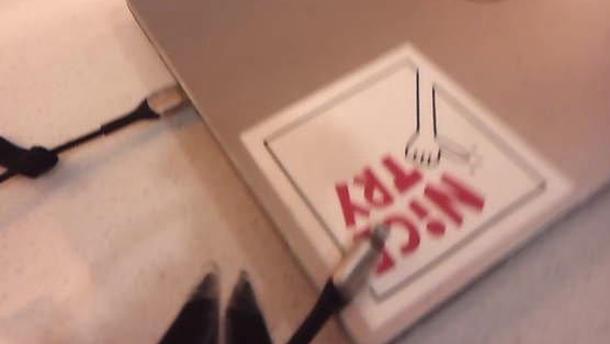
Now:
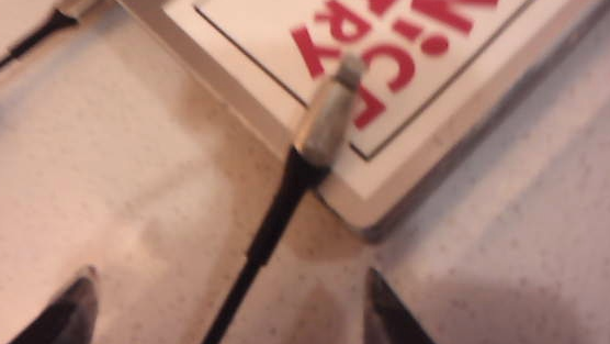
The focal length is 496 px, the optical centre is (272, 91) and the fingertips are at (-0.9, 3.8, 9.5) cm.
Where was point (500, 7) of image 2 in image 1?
[483, 212]
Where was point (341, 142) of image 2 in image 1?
[364, 284]
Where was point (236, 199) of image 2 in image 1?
[265, 299]
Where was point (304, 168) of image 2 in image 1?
[335, 299]
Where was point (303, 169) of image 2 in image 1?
[334, 299]
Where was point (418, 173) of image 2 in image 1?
[411, 319]
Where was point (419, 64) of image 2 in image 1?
[423, 238]
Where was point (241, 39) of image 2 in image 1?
[298, 180]
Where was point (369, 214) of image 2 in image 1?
[373, 342]
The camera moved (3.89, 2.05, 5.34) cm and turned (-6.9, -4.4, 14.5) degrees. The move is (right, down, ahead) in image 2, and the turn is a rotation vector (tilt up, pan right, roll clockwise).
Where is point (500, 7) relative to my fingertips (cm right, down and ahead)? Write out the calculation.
In image 1: (483, 212)
Lens distortion: small
With the camera's turn undone = (483, 212) rotated by (6.9, 4.4, -14.5) degrees = (542, 92)
Shift in y = 92 - 7 = 85 px
Pixels from centre = 92 - 91 = 1 px
Depth = (focal length * move down - pixels from centre * move ahead) / shift = (496 * 2.05 - 1 * 5.34) / 85 = (1016.8 - 5.34) / 85 = 1011.46 / 85 = 11.9 cm
Right of the camera = (x - centre x) * depth / focal length = (500 - 272) * 11.9 / 496 = 5.5 cm
Down from the camera = (y - centre y) * depth / focal length = (7 - 91) * 11.9 / 496 = -2.0 cm
From the fingertips = (right, down, depth) - fingertips = (5.5, -2.0, 11.9) - (-0.9, 3.8, 9.5) = (6.4, -5.8, 2.4) cm
Would the fingertips close on that exact spot? no
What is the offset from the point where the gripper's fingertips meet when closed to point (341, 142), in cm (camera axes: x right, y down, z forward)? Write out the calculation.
In image 1: (364, 284)
Lens distortion: small
With the camera's turn undone = (364, 284) rotated by (6.9, 4.4, -14.5) degrees = (437, 189)
Shift in x = 437 - 341 = 96 px
Pixels from centre = 437 - 272 = 165 px
Depth = (focal length * move right - pixels from centre * move ahead) / shift = (496 * 3.89 - 165 * 5.34) / 96 = (1929.44 - 881.1) / 96 = 1048.34 / 96 = 10.9 cm
Right of the camera = (x - centre x) * depth / focal length = (341 - 272) * 10.9 / 496 = 1.5 cm
Down from the camera = (y - centre y) * depth / focal length = (142 - 91) * 10.9 / 496 = 1.1 cm
From the fingertips = (right, down, depth) - fingertips = (1.5, 1.1, 10.9) - (-0.9, 3.8, 9.5) = (2.4, -2.7, 1.4) cm
Would the fingertips close on that exact spot? no
